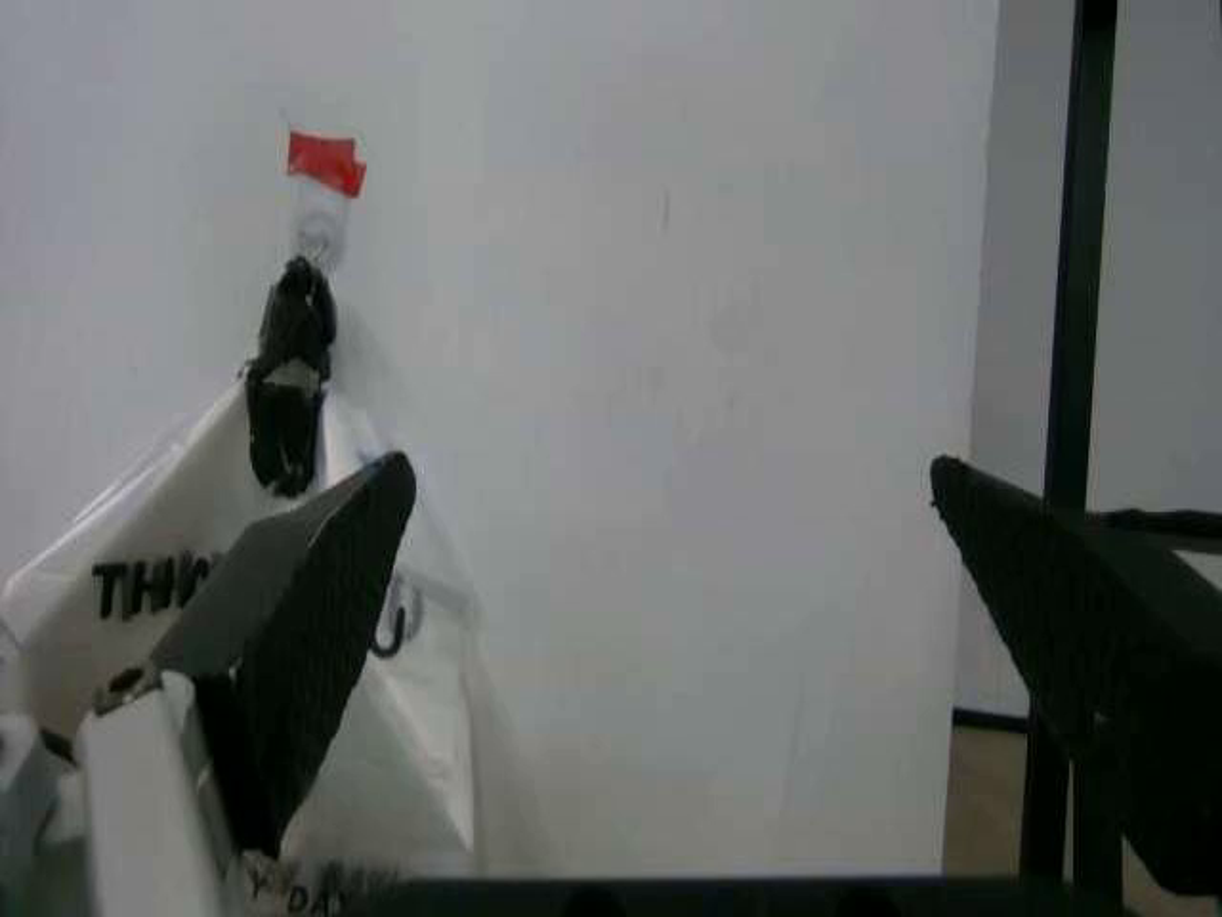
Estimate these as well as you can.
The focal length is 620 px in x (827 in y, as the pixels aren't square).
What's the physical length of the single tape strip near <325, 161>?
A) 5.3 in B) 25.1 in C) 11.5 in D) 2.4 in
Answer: D
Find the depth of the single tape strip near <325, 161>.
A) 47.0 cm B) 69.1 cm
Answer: A
